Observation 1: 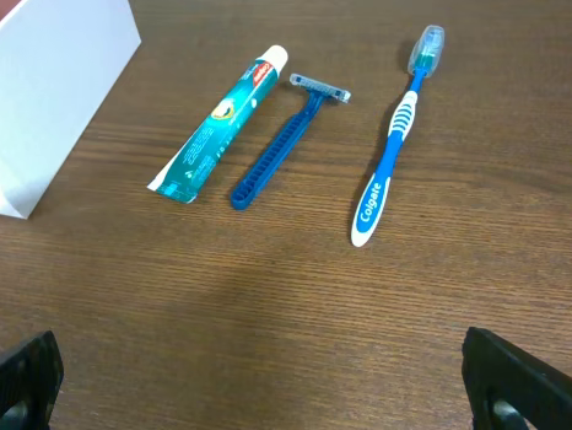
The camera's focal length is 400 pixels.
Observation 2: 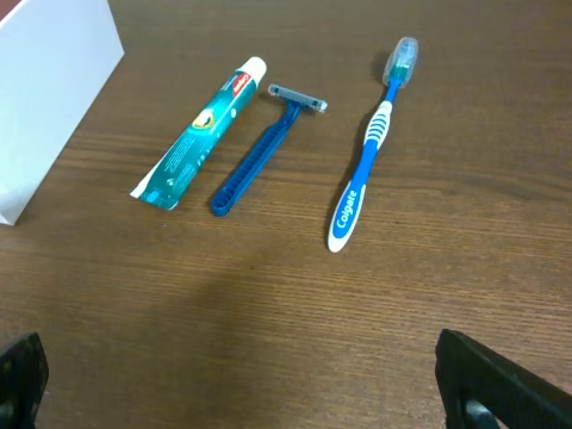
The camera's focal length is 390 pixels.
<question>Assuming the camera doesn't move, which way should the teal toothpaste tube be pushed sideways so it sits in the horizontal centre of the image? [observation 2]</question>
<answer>right</answer>
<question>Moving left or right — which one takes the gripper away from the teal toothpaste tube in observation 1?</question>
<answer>right</answer>
